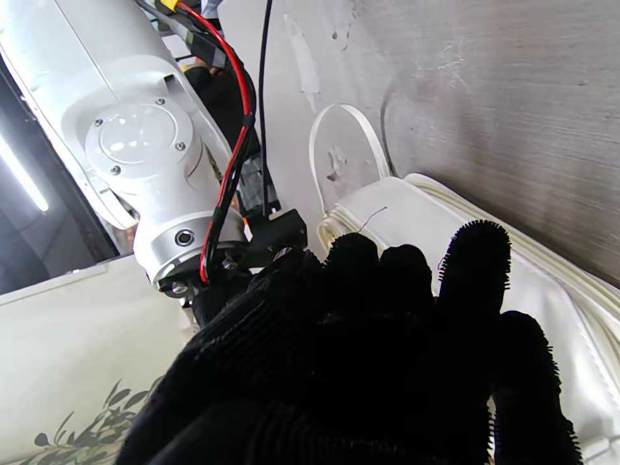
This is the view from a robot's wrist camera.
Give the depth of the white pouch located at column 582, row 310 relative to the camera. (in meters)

Close to 0.163 meters.

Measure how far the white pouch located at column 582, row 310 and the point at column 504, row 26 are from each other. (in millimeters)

148 millimeters

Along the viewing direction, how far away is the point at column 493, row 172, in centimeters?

21.6 centimeters, roughly.

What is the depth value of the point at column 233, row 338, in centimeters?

The depth is 8.3 centimeters.

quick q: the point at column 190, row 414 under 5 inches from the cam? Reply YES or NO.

YES

